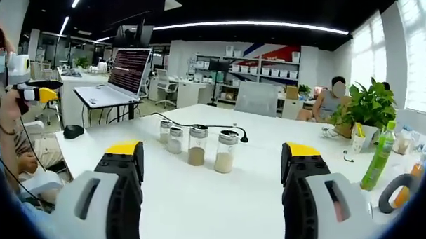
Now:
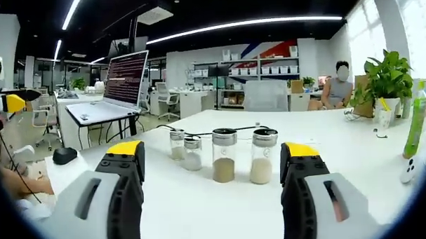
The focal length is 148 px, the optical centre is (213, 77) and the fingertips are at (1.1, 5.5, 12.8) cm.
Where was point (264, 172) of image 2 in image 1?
[227, 164]
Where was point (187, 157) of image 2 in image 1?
[171, 142]
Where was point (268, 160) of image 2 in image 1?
[231, 155]
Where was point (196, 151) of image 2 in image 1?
[178, 138]
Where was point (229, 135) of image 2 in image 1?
[202, 130]
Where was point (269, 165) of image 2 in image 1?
[231, 159]
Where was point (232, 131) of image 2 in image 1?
[205, 128]
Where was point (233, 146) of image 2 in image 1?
[205, 139]
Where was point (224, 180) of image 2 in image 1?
[195, 164]
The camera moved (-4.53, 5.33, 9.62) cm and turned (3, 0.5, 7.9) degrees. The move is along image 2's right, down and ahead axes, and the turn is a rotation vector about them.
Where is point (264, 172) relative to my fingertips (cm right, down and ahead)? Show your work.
In image 1: (227, 164)
Lens distortion: too large to triangulate
Depth by eye ≈ 25.8 cm
Right of the camera ≈ 11.1 cm
Down from the camera ≈ 20.8 cm
From the fingertips = (right, down, depth) - fingertips = (11.1, 20.8, 25.8) - (1.1, 5.5, 12.8) = (10.0, 15.3, 13.0) cm
Between the fingers? no
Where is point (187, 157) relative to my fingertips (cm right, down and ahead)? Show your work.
In image 1: (171, 142)
Lens distortion: too large to triangulate
Depth by eye ≈ 33.2 cm
Right of the camera ≈ -6.6 cm
Down from the camera ≈ 20.4 cm
From the fingertips = (right, down, depth) - fingertips = (-6.6, 20.4, 33.2) - (1.1, 5.5, 12.8) = (-7.7, 14.9, 20.4) cm
Between the fingers? no
